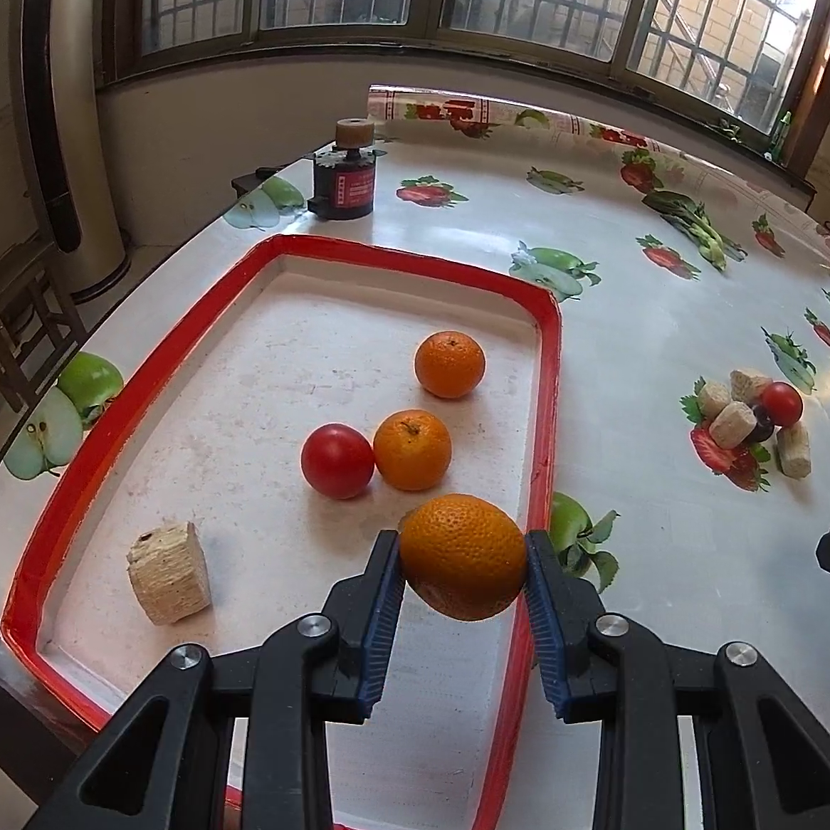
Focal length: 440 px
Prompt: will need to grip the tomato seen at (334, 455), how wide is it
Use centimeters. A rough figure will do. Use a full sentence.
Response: To grasp the tomato seen at (334, 455), the gripper must open about 3 cm.

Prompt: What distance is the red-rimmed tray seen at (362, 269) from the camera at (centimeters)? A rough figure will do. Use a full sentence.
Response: The distance from the camera to the red-rimmed tray seen at (362, 269) comes out to 28 cm.

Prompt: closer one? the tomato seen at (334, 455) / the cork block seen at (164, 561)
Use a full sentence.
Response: Between the tomato seen at (334, 455) and the cork block seen at (164, 561), the lens is nearest to the cork block.

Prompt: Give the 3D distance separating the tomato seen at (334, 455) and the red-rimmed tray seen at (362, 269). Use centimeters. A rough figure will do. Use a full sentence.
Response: A string stretched from the tomato seen at (334, 455) to the red-rimmed tray seen at (362, 269) would measure 17 cm.

